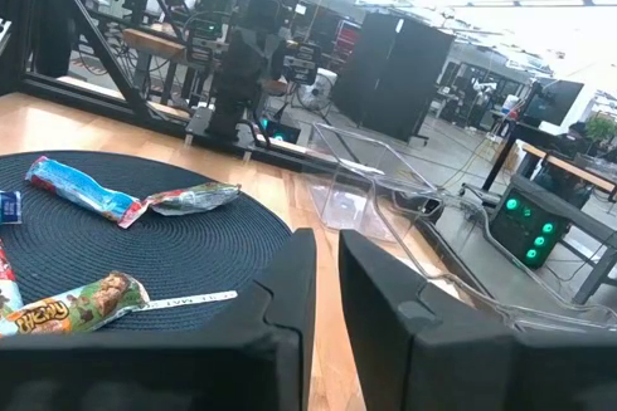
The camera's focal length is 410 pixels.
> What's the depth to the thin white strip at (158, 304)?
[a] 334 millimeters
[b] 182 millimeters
a
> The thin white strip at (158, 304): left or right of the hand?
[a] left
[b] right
a
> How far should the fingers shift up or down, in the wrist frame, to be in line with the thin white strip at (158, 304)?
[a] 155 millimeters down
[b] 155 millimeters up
a
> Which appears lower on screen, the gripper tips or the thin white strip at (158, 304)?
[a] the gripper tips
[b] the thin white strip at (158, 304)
b
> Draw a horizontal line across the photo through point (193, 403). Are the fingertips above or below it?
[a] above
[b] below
a
